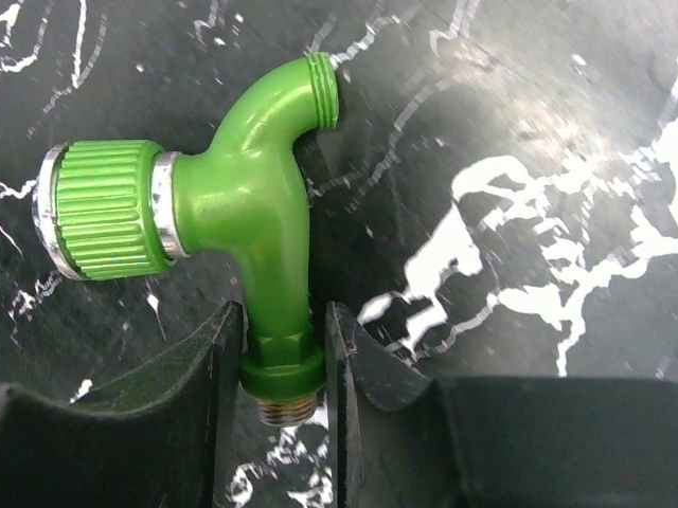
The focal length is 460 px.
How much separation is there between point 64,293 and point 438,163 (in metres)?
0.150

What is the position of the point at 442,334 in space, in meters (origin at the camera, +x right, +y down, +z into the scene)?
(0.032, 0.026, 0.148)

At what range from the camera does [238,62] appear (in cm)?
13.9

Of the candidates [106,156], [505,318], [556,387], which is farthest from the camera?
[505,318]

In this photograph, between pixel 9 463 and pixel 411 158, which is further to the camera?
pixel 411 158

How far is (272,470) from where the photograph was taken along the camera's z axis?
6.94 inches

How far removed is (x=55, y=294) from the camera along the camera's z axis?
17.6 cm

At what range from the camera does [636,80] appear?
0.121 meters

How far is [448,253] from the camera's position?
14.1cm

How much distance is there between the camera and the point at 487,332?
14.5 centimetres

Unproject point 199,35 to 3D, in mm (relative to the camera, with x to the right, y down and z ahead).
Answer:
(-43, -68, 139)

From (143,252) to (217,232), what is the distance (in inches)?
0.82

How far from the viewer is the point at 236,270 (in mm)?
157

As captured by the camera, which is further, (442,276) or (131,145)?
(442,276)

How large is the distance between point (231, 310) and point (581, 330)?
0.103 metres

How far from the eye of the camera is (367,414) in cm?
7.7

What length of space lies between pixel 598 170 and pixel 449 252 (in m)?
0.044
